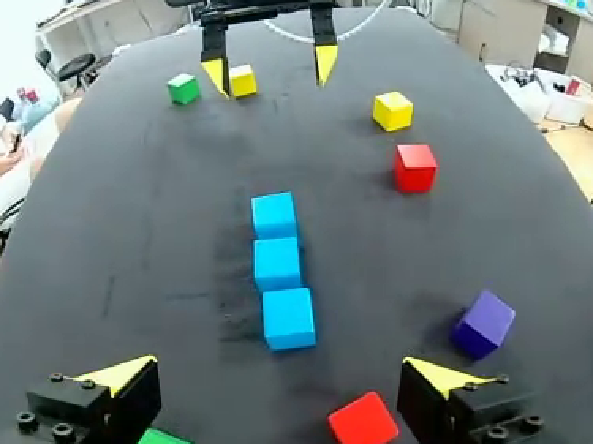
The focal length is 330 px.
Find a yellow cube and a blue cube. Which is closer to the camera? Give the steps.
Yellow cube: at (394, 111), depth ~ 30.7 cm
Blue cube: at (288, 321), depth ~ 19.6 cm
Comparison: 19.6 < 30.7
Answer: blue cube
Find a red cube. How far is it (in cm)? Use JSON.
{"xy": [362, 424], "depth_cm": 15.5}
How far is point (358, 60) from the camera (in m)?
0.431
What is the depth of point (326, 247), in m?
0.257
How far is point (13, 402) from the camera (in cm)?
19.7
